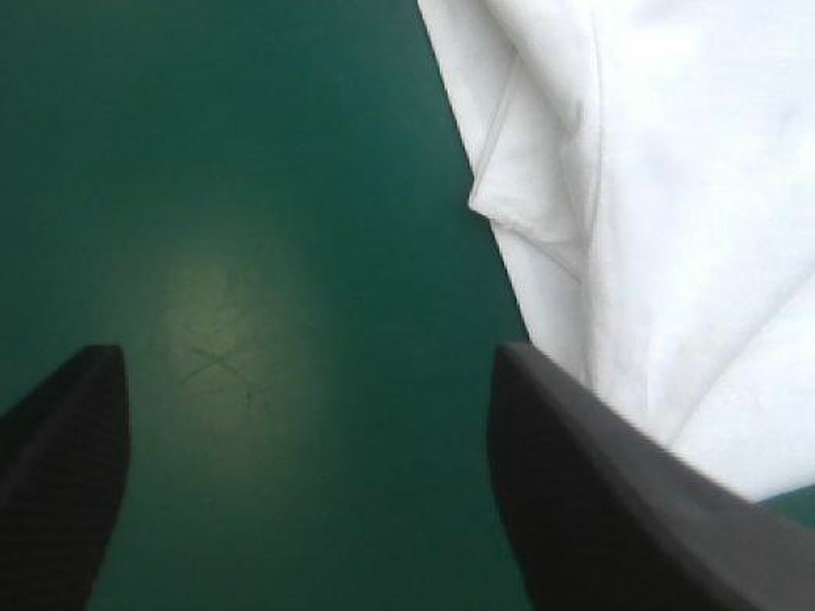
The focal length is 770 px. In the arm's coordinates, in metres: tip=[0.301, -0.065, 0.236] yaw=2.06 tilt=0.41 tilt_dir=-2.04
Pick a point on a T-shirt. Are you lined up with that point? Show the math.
T-shirt: pixel (617, 7)
Going straight down, the gripper lands at: (421, 269)
Error right in the picture ≈ 0.064 m
Error up in the picture ≈ 0.085 m
Picture right, in the arm's axes = (cos(yaw), sin(yaw)) = (cos(2.06), sin(2.06)) = (-0.470, 0.883)
Picture up, in the arm's axes = (-sin(yaw), cos(yaw)) = (-0.883, -0.470)
Move = error right × picture right + error up × picture up = 0.064 × (-0.470, 0.883) + 0.085 × (-0.883, -0.470) = (-0.105, 0.017) m
New position = tip + move = (0.301, -0.065) + (-0.105, 0.017) = (0.196, -0.048) m
Distance to move = √((-0.105)² + 0.017²) = 0.106 m
Lined up (within 0.02 m)? 0.106 ≥ 0.02, so no
